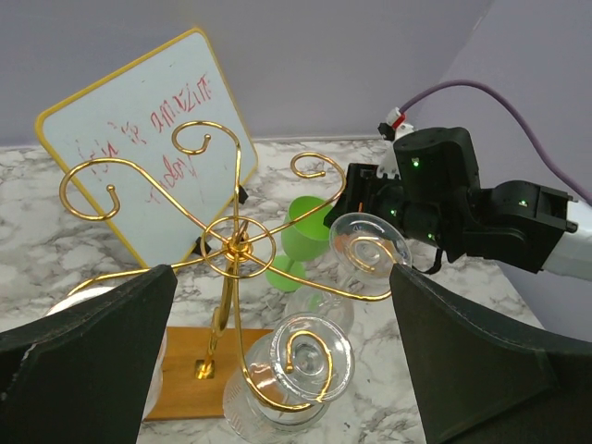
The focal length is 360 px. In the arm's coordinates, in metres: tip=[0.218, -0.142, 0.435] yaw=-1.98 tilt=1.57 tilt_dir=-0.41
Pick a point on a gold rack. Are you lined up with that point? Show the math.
Gold rack: at (237, 249)
Going straight down, the gripper lands at: (222, 388)
Offset right in the image ≈ -0.009 m, ignoring height (the point only appears right of the landing spot because of the viewpoint)
Offset up in the image ≈ 0.081 m
Image right, in the arm's axes = (cos(yaw), sin(yaw)) = (cos(-1.98), sin(-1.98)) = (-0.398, -0.917)
Image up, in the arm's axes = (-sin(yaw), cos(yaw)) = (0.917, -0.398)
Move = offset right * image right + offset up * image up = -0.009 * (-0.398, -0.917) + 0.081 * (0.917, -0.398) = (0.078, -0.024) m
New position = tip + move = (0.218, -0.142) + (0.078, -0.024) = (0.296, -0.166) m
Distance to move = sqrt(0.078^2 + (-0.024)^2) = 0.082 m
Lined up (within 0.02 m)? 0.082 >= 0.02, so no
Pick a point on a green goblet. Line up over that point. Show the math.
Green goblet: at (305, 240)
Going straight down, the gripper lands at: (222, 388)
Offset right in the image ≈ 0.101 m
Offset up in the image ≈ 0.237 m
Image right, in the arm's axes = (cos(yaw), sin(yaw)) = (cos(-1.98), sin(-1.98)) = (-0.398, -0.917)
Image up, in the arm's axes = (-sin(yaw), cos(yaw)) = (0.917, -0.398)
Move = offset right * image right + offset up * image up = 0.101 * (-0.398, -0.917) + 0.237 * (0.917, -0.398) = (0.177, -0.187) m
New position = tip + move = (0.218, -0.142) + (0.177, -0.187) = (0.395, -0.329) m
Distance to move = sqrt(0.177^2 + (-0.187)^2) = 0.257 m
Lined up before the move (within 0.02 m)? 0.257 >= 0.02, so no
